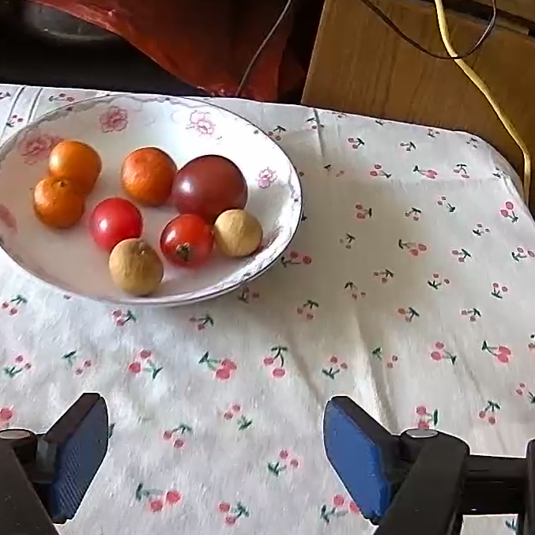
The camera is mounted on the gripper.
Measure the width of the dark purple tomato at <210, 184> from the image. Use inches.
1.6 inches.
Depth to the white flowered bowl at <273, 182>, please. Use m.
0.351 metres.
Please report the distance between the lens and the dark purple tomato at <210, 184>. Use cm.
31.8 centimetres.
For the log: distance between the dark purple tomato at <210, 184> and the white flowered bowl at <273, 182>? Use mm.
50 millimetres.
